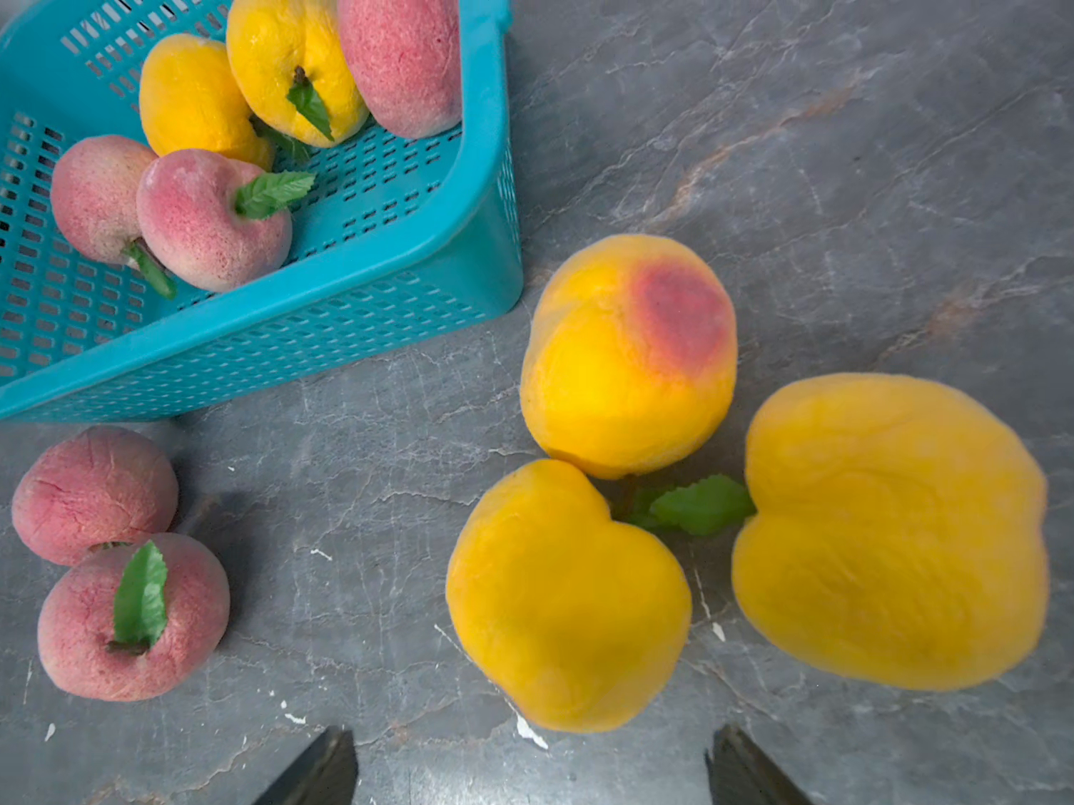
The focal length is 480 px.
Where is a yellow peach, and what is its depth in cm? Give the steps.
Pixel: (564, 593)
Edge pixels: (488, 677), (638, 527)
Span in pixels = √((638 − 488)² + (677 − 527)²) = 212 px
True span ≈ 6.1 cm
Depth = focal length × true span / span in pixels = 480 × 6.1 / 212 = 13.8 cm
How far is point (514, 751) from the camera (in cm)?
19.5
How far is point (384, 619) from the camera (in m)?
0.231
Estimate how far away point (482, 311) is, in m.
0.223
